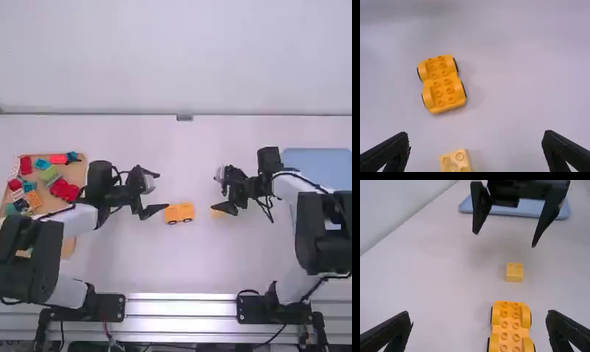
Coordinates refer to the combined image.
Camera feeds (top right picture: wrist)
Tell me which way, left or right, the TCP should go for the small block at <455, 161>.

Left.

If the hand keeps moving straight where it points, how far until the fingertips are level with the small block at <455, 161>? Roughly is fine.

Approx. 4 cm.

